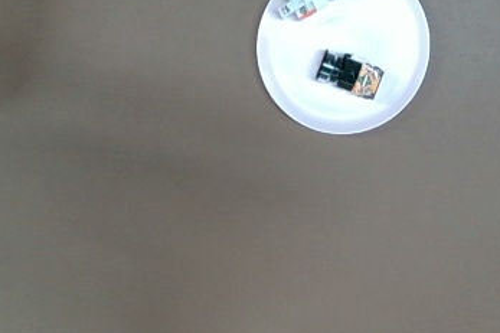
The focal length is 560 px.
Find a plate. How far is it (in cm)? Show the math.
Pixel: (378, 23)
Endpoints: (257, 46), (428, 46)
Size in the image = 428 - 257 = 171 px
Real size ≈ 18.4 cm
Distance from the camera = focal length * real size / size in the image = 560 * 18.4 / 171 = 60.3 cm
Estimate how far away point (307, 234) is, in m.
0.661
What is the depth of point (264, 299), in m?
0.682
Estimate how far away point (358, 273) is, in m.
0.668
